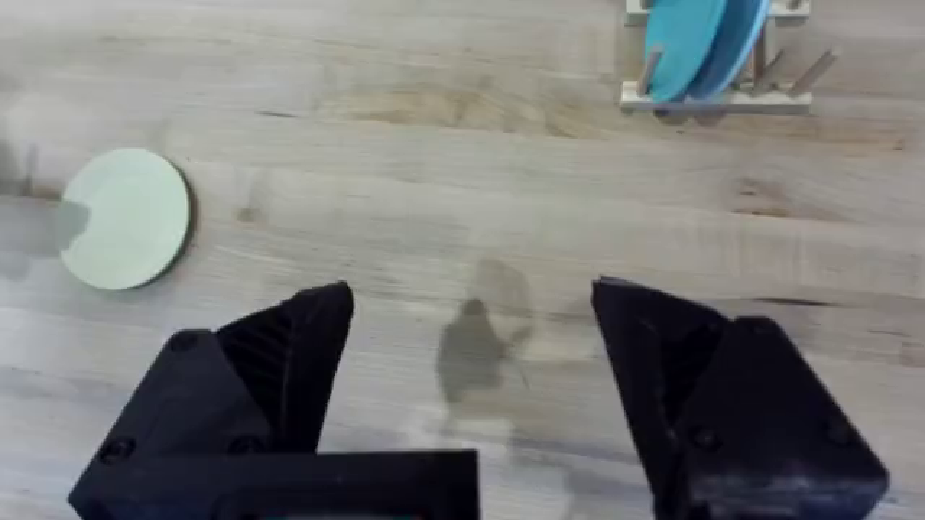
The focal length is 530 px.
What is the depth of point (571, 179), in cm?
39.0
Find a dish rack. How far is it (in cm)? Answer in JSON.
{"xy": [759, 94], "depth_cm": 36.5}
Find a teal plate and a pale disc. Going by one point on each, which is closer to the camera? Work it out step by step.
Teal plate: at (685, 20), depth ≈ 32.3 cm
Pale disc: at (126, 195), depth ≈ 43.1 cm
Comparison: 32.3 < 43.1
Closer: teal plate
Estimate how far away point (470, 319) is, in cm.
38.4
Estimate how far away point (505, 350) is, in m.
0.378
